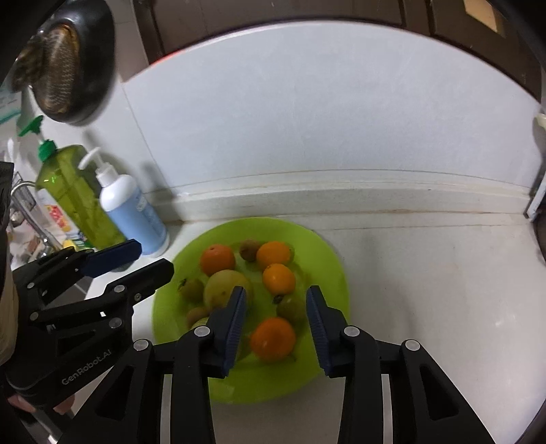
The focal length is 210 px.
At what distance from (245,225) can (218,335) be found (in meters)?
0.21

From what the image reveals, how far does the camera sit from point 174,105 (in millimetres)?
196

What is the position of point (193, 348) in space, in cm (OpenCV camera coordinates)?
(-3.0, 4.1, 6.5)

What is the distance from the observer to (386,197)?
25.3 cm

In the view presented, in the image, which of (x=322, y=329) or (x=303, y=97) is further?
(x=303, y=97)

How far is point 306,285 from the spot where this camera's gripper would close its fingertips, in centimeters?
9.3

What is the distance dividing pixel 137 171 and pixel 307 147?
26.3 cm

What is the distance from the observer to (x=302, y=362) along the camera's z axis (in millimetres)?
156

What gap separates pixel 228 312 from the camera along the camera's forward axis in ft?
0.30

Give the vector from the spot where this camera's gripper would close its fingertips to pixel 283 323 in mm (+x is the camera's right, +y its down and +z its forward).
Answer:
(5, 36, 34)

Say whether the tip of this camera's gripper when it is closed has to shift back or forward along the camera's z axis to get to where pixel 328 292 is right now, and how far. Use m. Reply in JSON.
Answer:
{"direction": "forward", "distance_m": 0.068}

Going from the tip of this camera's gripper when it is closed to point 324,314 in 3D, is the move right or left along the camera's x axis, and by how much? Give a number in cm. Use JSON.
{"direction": "right", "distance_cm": 2.1}

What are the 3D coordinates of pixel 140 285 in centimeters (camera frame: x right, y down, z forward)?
(-8.3, 3.1, 10.7)

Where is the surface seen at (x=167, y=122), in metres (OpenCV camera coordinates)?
(-0.137, -0.143, 0.214)

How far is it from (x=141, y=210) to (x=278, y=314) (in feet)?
0.70

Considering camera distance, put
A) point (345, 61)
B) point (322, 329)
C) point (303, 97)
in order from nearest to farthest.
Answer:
point (322, 329) → point (345, 61) → point (303, 97)

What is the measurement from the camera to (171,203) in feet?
1.00

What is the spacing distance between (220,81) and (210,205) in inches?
6.92

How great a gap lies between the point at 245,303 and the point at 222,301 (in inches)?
2.98

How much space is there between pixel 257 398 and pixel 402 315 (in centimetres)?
16.1

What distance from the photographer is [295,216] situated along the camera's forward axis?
0.970 feet

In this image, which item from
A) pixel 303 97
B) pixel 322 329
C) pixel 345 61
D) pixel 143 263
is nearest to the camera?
pixel 322 329

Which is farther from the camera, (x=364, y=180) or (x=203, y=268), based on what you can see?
(x=364, y=180)

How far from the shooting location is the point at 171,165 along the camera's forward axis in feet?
0.87

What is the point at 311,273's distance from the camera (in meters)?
0.22

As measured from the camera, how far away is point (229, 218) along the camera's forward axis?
31.6 cm

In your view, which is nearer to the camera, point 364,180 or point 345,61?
point 345,61
